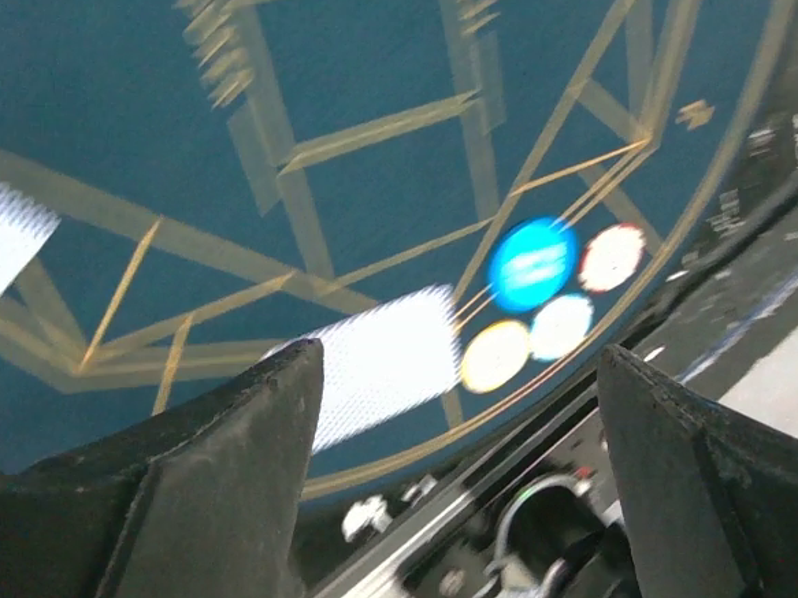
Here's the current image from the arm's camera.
<question>What's the distance to the blue button disc from the camera position? [cm] Digits only.</question>
<answer>31.8</answer>
<question>how much left or right till im lined up with the blue button disc
[cm] Digits only. Use signs: + is right.</question>
<answer>3.7</answer>
